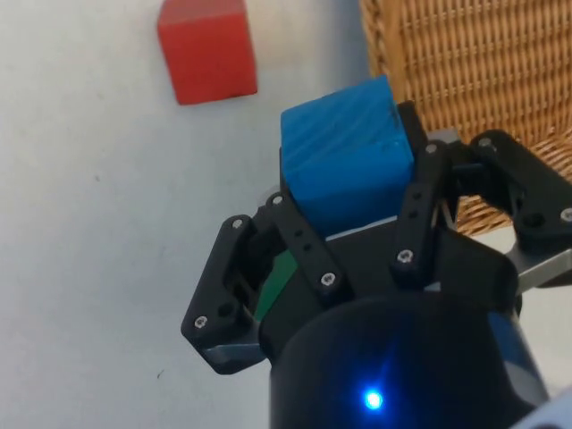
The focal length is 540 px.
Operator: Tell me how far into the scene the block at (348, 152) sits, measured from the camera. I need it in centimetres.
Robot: ~17.1 cm
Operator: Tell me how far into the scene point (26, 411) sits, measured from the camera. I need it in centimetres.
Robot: ~59.8 cm
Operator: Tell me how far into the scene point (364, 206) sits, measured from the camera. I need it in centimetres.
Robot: ~18.2 cm
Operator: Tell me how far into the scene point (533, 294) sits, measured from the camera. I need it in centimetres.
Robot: ~53.8 cm
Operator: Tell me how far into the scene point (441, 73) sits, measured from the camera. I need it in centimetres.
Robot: ~36.8 cm
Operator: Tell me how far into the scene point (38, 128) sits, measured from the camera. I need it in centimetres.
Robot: ~38.9 cm
